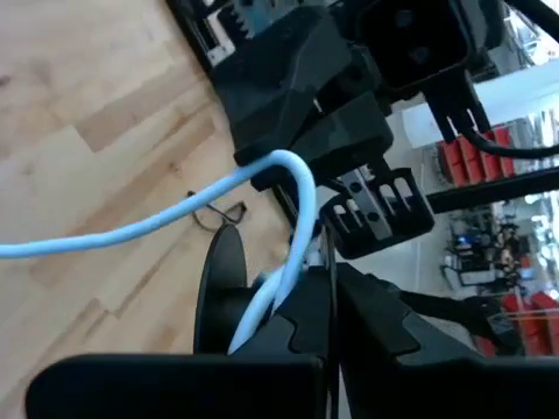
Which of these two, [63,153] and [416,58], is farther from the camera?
[63,153]

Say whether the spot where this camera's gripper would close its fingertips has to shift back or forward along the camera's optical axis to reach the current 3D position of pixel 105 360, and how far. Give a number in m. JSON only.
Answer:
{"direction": "back", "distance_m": 0.072}

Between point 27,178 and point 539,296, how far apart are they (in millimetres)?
5592

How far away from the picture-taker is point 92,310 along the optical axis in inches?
17.64

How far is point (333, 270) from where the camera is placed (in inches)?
3.74

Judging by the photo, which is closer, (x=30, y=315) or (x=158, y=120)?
(x=30, y=315)

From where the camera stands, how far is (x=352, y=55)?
0.172 metres

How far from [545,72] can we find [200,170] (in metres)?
5.114

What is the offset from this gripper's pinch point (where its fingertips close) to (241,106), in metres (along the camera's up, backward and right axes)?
(0.060, -0.037, -0.028)

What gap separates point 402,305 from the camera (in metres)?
0.074

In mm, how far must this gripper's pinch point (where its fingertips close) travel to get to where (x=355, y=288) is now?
25

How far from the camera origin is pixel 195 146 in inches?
26.44

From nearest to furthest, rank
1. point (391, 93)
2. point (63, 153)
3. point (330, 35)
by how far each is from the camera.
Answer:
1. point (330, 35)
2. point (391, 93)
3. point (63, 153)

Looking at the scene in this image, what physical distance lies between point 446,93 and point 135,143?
1.558ft

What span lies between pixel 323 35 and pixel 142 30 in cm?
58.0

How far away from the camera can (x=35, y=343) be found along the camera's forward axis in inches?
15.34

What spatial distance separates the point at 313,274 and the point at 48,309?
415 mm

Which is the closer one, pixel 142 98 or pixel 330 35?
pixel 330 35

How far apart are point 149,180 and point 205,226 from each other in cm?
12.3

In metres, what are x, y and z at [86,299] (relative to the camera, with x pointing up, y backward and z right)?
(-0.105, -0.445, -0.225)

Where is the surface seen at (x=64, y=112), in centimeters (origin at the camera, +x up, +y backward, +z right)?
(12.2, -48.1, -27.0)

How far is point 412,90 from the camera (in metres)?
0.190

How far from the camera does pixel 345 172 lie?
0.624ft

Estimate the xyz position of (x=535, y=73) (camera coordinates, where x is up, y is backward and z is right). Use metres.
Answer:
(1.615, -4.344, 3.041)

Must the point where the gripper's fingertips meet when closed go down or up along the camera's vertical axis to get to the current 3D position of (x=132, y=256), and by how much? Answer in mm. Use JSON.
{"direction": "down", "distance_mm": 43}

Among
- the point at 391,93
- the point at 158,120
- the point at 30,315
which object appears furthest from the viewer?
the point at 158,120

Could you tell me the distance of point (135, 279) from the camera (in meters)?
0.505
